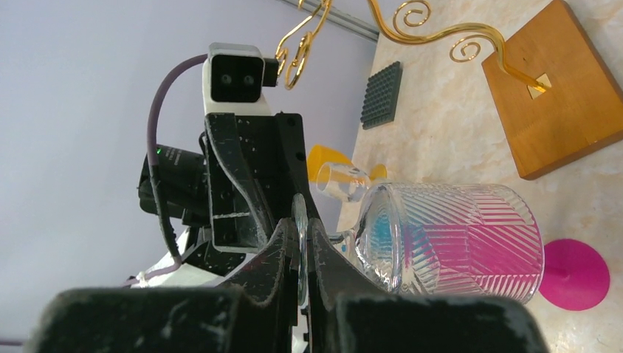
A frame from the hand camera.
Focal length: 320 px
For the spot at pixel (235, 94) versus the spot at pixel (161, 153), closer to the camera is the spot at pixel (235, 94).
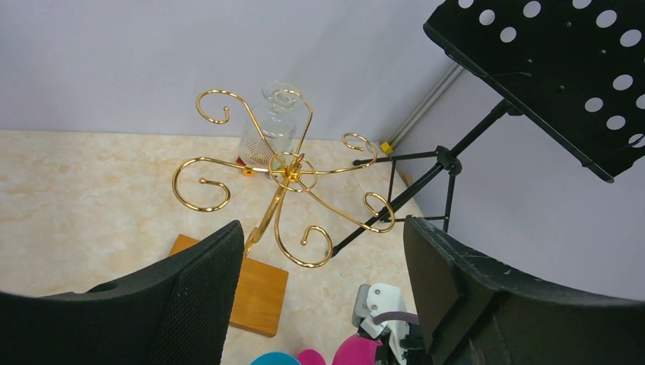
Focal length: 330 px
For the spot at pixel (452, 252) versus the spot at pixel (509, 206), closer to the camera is the spot at pixel (452, 252).
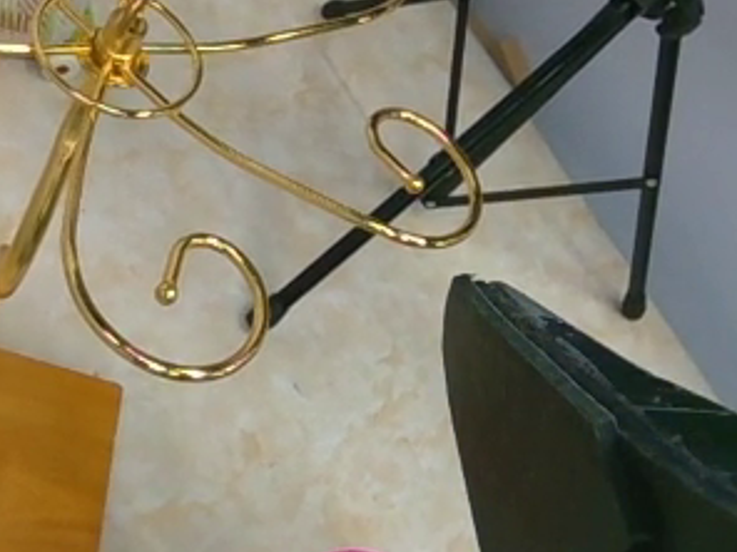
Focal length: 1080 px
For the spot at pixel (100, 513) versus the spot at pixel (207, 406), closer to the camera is the spot at pixel (100, 513).
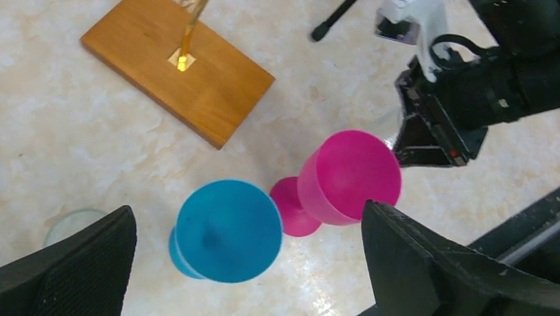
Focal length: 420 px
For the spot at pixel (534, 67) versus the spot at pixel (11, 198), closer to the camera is the spot at pixel (534, 67).
